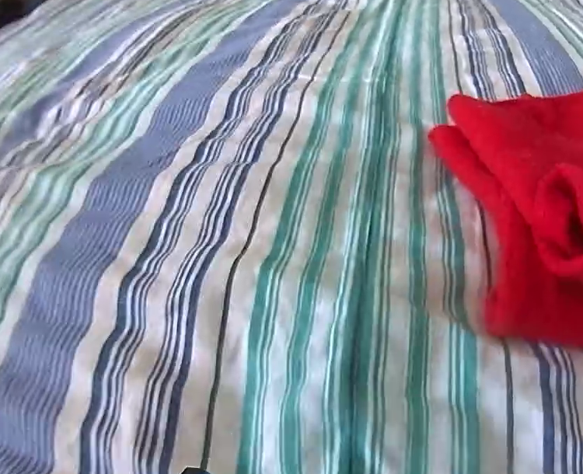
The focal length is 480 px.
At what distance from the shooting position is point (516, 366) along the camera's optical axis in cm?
17.6

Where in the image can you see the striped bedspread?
(284, 259)

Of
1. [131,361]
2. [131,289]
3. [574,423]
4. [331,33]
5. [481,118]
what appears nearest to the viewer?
[574,423]

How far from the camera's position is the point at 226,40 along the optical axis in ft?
1.618

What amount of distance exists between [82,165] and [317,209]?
0.192 m

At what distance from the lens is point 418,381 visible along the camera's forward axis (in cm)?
17.7

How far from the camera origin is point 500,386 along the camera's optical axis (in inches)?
6.73

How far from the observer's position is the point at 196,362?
0.197 m

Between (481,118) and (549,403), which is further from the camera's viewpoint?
(481,118)

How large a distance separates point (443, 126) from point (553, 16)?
46.6 centimetres

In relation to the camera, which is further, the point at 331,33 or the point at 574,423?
the point at 331,33

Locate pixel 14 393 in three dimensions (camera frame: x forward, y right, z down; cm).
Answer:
(19.6, -13.7, 6.4)

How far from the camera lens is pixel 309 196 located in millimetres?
268

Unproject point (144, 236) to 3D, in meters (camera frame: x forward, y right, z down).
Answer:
(0.261, -0.082, -0.003)

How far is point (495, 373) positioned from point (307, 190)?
0.146m

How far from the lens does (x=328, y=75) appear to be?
0.394 m

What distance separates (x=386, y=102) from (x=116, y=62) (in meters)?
0.328

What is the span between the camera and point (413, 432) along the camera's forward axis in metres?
0.162
